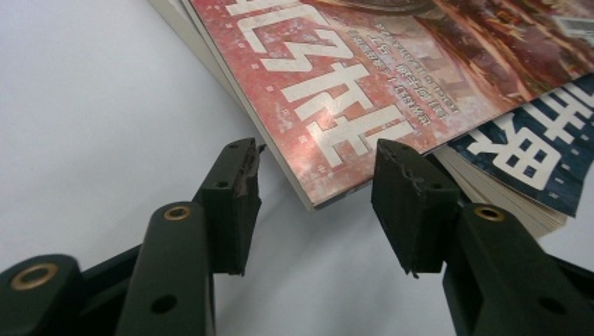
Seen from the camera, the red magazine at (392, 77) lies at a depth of 0.15 metres.
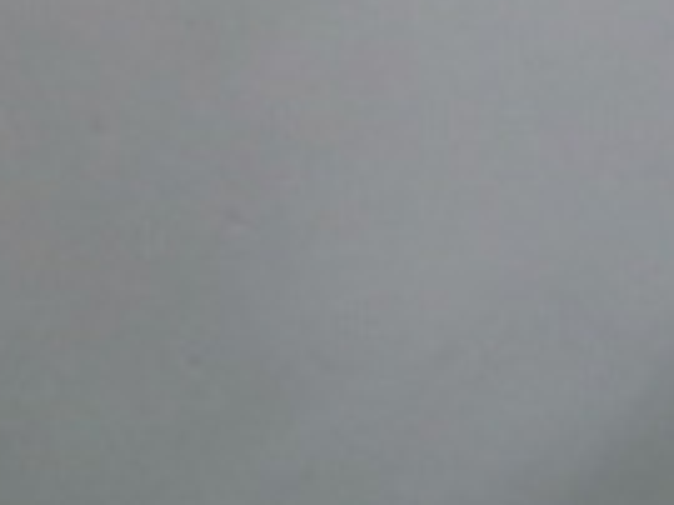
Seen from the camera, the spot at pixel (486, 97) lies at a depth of 0.11 metres.
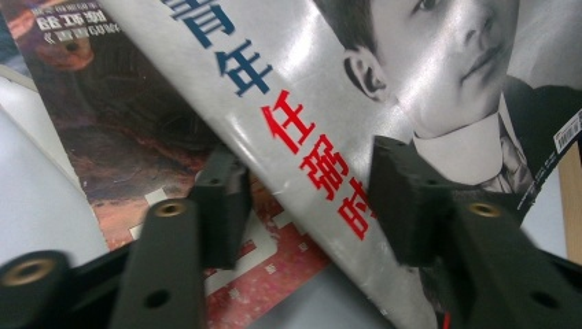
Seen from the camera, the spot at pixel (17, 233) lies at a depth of 0.11 metres.
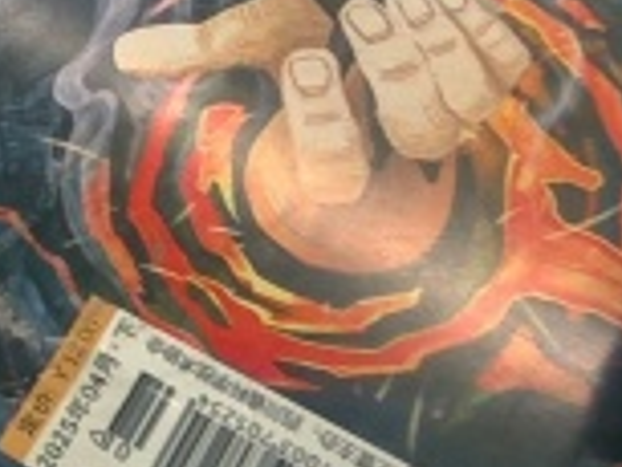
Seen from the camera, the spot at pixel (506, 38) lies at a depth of 0.11 metres.
